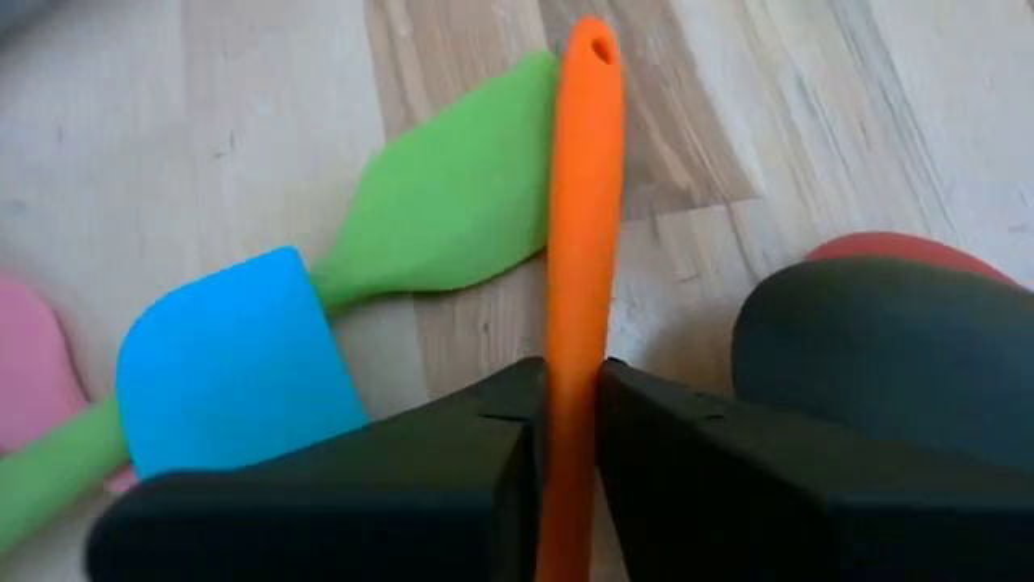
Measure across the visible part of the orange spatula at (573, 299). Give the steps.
True size ≈ 1.2 cm
Opposite edges: (546, 297), (609, 302)
Size in the image = √((609 - 546)² + (302 - 297)²) = 63 px
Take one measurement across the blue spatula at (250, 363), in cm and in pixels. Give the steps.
True size ≈ 3.7 cm
Opposite edges: (120, 413), (330, 333)
Size in the image = √((330 - 120)² + (413 - 333)²) = 225 px
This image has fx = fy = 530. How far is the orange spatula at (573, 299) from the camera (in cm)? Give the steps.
Depth = focal length · true size / size in the image = 530 · 1.2 / 63 = 10.1 cm
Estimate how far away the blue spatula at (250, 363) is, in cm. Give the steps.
Depth = focal length · true size / size in the image = 530 · 3.7 / 225 = 8.7 cm
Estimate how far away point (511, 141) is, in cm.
11.5
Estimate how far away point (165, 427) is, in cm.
8.8
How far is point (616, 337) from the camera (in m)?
0.112
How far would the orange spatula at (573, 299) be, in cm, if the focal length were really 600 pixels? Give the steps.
Depth = focal length · true size / size in the image = 600 · 1.2 / 63 = 11.4 cm
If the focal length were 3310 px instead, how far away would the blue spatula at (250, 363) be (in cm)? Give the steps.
Depth = focal length · true size / size in the image = 3310 · 3.7 / 225 = 54.4 cm
